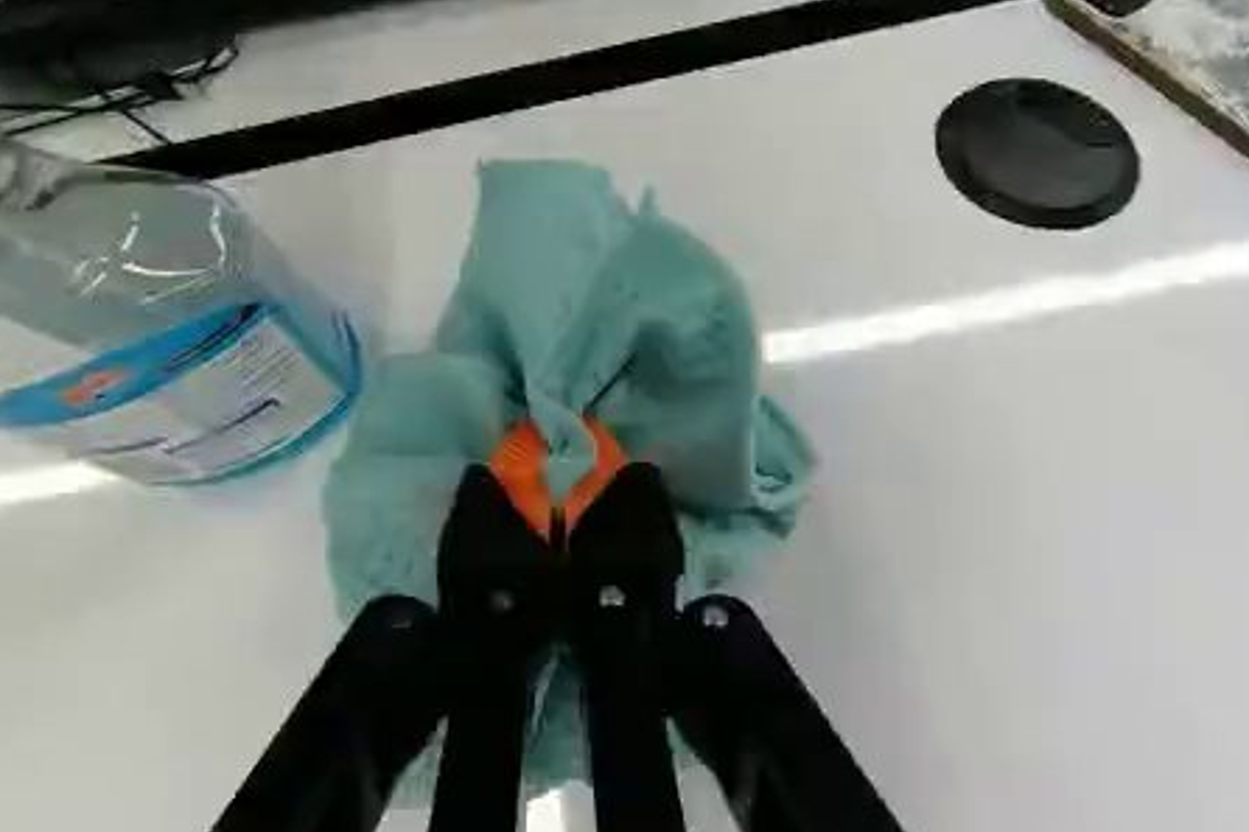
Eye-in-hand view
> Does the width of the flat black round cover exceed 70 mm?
yes
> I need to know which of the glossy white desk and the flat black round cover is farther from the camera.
the flat black round cover
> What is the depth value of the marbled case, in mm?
about 324 mm
